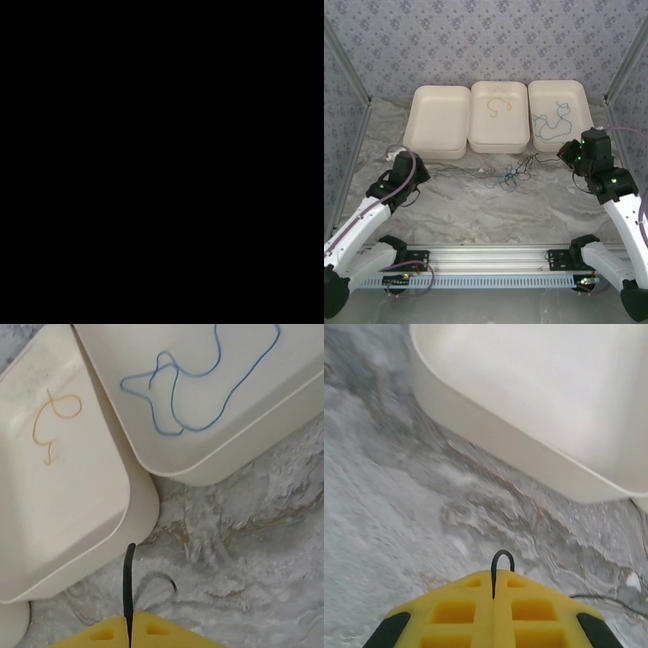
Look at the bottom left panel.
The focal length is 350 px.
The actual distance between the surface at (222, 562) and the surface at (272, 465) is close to 11 cm.
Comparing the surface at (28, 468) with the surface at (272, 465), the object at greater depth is the surface at (28, 468).
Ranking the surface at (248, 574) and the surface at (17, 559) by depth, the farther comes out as the surface at (17, 559).
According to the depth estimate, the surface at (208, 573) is 36 cm from the camera.
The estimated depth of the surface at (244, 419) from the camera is 38 cm.
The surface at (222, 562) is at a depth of 36 cm.
